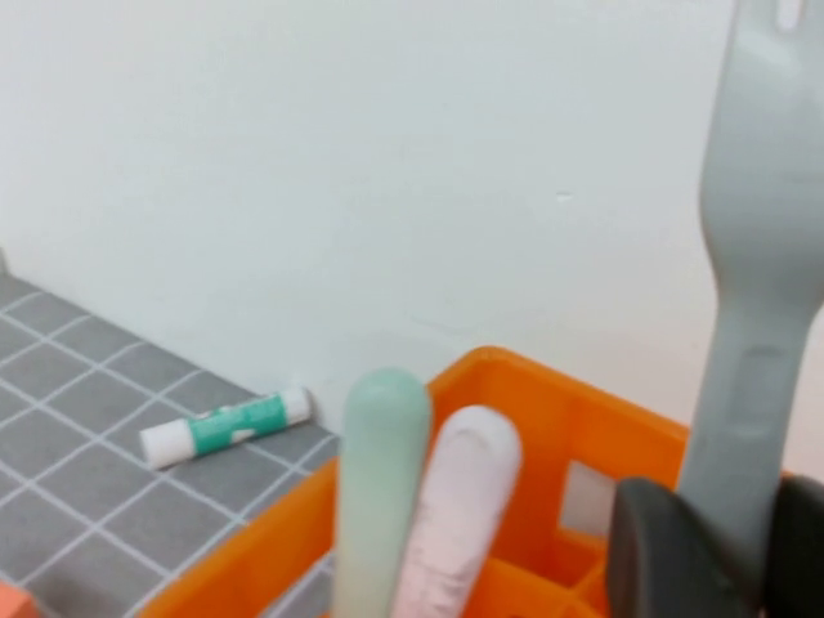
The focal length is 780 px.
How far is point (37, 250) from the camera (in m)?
0.487
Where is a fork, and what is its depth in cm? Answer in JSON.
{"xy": [762, 186], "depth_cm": 10.2}
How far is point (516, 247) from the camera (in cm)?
28.8
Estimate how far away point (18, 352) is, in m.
0.447
